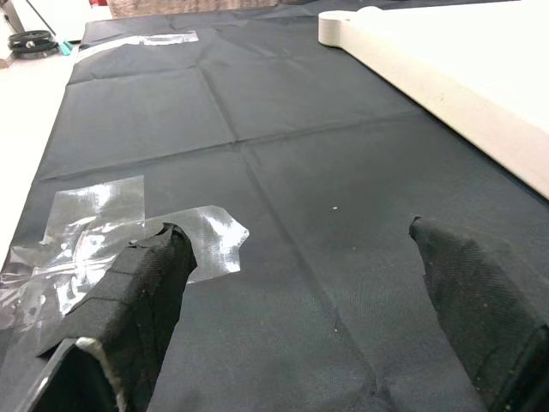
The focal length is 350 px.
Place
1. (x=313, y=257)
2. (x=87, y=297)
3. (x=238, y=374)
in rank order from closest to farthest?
(x=87, y=297), (x=238, y=374), (x=313, y=257)

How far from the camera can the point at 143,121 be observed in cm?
33.1

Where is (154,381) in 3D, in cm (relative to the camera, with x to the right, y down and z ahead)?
(-2.6, 3.7, 7.7)

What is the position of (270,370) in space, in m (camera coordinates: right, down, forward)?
(-0.002, 0.067, 0.148)

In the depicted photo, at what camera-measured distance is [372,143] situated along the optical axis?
292 mm

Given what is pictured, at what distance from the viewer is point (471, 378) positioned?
7.7 cm

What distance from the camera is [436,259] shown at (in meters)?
0.092

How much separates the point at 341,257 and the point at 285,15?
62.4cm

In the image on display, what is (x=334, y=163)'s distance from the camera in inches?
10.64

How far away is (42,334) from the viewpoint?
0.162m

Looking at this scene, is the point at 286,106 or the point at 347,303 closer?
the point at 347,303

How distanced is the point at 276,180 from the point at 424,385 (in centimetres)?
15.6

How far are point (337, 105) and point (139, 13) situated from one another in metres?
0.968

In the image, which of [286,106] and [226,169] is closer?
[226,169]

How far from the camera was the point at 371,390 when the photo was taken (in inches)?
5.50

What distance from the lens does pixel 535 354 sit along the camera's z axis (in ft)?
0.197

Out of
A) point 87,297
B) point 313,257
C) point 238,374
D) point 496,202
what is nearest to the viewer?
point 87,297

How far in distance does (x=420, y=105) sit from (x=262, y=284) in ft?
0.862

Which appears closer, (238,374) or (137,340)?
(137,340)

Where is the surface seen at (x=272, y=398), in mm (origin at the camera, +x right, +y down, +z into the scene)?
(-2, 74, 139)

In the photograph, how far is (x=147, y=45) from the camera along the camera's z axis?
532 mm

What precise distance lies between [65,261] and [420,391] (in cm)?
18.7

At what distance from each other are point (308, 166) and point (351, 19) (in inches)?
12.57
